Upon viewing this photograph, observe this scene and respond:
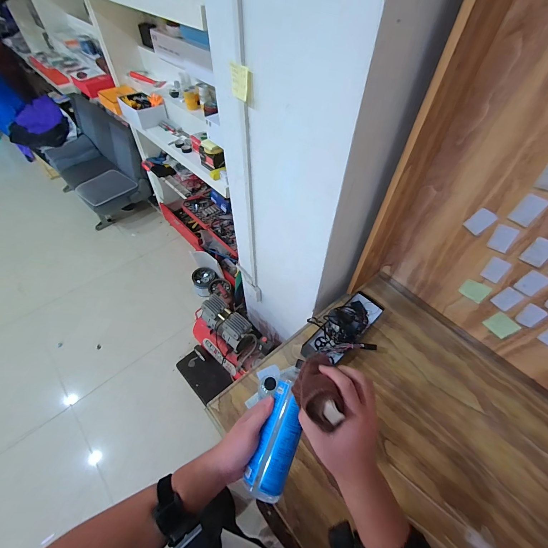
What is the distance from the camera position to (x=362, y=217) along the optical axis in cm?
88.5

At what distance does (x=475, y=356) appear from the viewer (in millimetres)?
1026

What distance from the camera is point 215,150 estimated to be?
1.133m

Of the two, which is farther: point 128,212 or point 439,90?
point 128,212

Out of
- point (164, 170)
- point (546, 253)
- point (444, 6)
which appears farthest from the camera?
point (164, 170)

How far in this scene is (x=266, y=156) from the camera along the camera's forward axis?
0.827 m

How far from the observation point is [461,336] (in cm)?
104.8

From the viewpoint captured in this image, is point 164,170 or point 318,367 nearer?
point 318,367

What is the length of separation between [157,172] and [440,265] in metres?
2.013

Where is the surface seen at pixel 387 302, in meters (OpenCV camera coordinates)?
(0.492, 0.125, 1.198)

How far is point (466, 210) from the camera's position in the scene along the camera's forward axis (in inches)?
32.94

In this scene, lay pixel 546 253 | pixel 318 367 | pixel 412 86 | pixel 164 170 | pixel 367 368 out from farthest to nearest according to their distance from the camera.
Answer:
pixel 164 170 → pixel 367 368 → pixel 546 253 → pixel 412 86 → pixel 318 367

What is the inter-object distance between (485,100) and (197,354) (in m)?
1.720

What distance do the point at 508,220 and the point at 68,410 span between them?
2.186 metres

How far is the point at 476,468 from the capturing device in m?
0.786

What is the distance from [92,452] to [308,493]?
55.31 inches

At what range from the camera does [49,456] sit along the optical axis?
4.927 ft

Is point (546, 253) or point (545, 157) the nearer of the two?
point (545, 157)

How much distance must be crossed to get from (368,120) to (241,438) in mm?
648

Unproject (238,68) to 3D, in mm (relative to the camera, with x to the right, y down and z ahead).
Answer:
(-87, -506, 680)

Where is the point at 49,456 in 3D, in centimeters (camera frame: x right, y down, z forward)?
(-122.5, 99.5, 150.2)

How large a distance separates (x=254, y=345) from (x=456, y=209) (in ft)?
3.393

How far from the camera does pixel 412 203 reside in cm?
94.4
